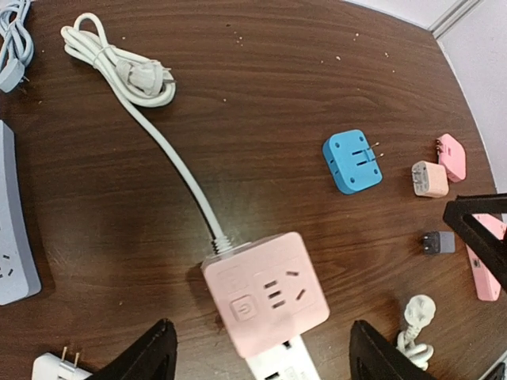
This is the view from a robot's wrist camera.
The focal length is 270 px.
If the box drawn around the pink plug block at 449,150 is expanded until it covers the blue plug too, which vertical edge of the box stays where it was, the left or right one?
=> Right.
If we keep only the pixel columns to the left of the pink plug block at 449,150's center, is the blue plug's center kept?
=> Yes.
